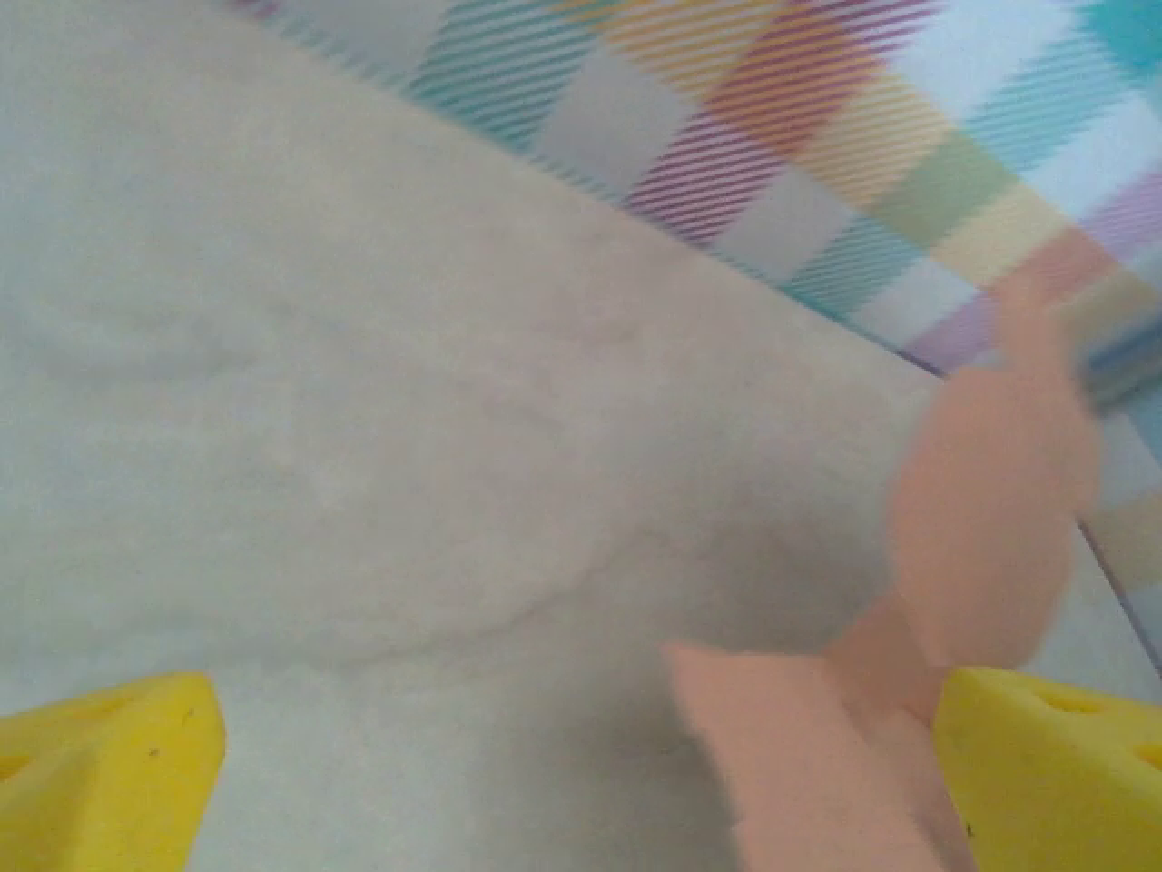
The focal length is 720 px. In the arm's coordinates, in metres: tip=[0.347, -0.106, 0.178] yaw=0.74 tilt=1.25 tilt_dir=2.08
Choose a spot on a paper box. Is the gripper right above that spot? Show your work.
Paper box: at (827, 763)
Where the gripper would land: below the picture
Offset right in the picture ~ 0.147 m
Offset up in the picture ~ 0.036 m
Picture right, in the arm's axes = (cos(yaw), sin(yaw)) = (cos(0.74), sin(0.74)) = (0.738, 0.674)
Picture up, in the arm's axes = (-sin(yaw), cos(yaw)) = (-0.674, 0.738)
Move = offset right * picture right + offset up * picture up = 0.147 * (0.738, 0.674) + 0.036 * (-0.674, 0.738) = (0.084, 0.126) m
Target = tip + move = (0.347, -0.106) + (0.084, 0.126) = (0.431, 0.020) m
Distance to move = sqrt(0.084**2 + 0.126**2) = 0.151 m
Lined up (within 0.02 m)? 0.151 >= 0.02, so no
